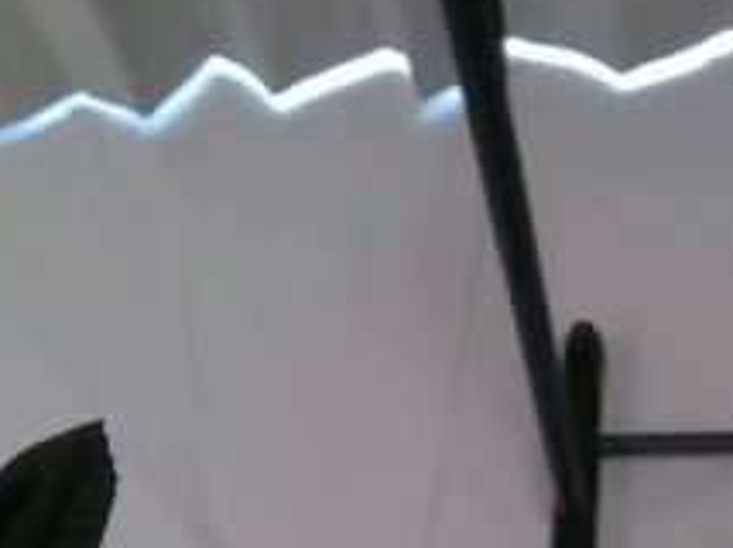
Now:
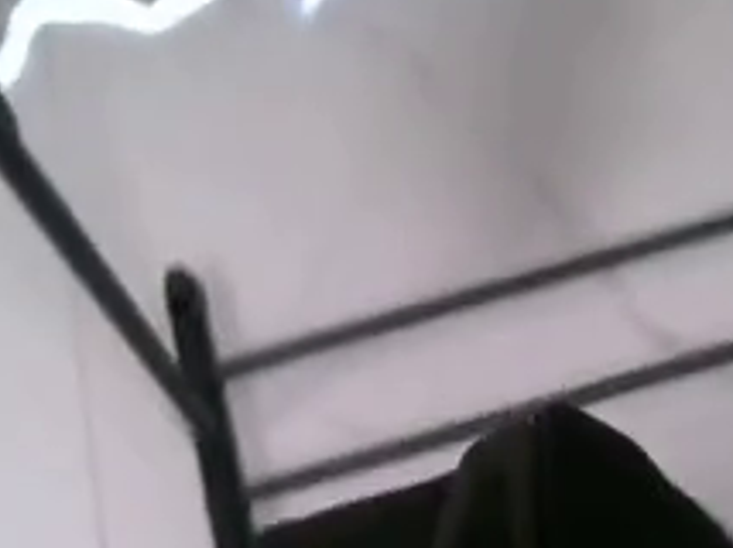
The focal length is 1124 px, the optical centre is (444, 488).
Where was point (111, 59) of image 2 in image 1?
[573, 105]
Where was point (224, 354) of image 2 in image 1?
[608, 430]
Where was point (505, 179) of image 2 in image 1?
out of view
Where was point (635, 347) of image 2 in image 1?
out of view
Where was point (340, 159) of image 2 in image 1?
out of view
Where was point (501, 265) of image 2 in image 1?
out of view
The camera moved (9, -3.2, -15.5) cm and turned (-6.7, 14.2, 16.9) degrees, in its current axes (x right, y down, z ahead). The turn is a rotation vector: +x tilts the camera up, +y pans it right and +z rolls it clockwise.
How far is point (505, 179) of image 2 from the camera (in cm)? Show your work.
In image 1: out of view, so can't triangulate
Estimated depth ≈ 118.5 cm
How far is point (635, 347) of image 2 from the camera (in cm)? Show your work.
In image 1: out of view, so can't triangulate
Estimated depth ≈ 109.6 cm
